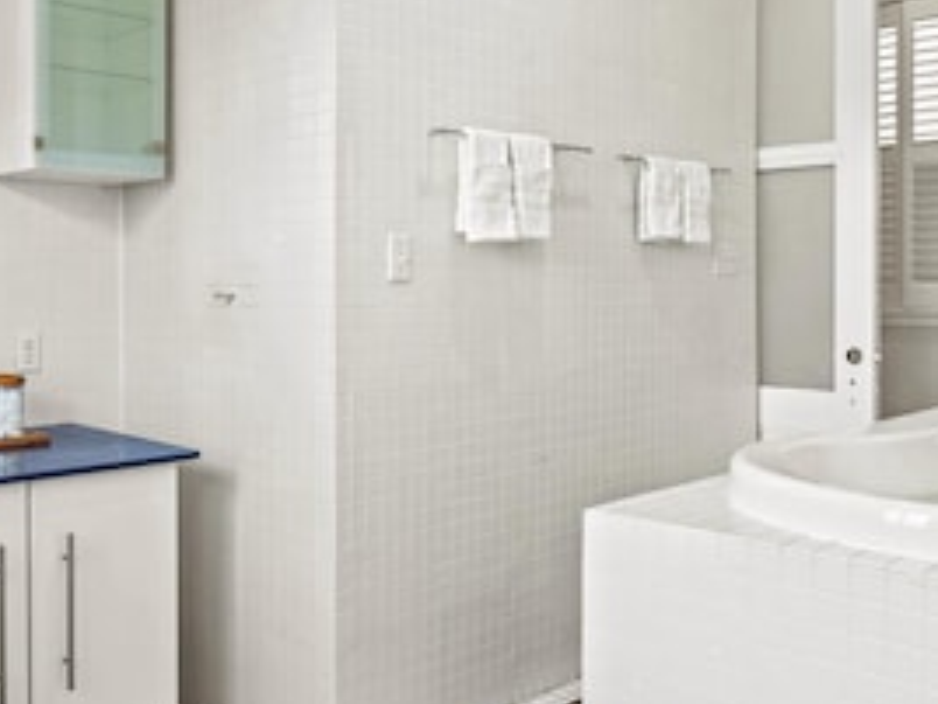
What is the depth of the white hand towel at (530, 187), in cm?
275.8
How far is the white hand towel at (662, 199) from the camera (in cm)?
317.2
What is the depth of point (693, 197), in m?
3.283
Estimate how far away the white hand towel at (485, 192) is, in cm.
265.6
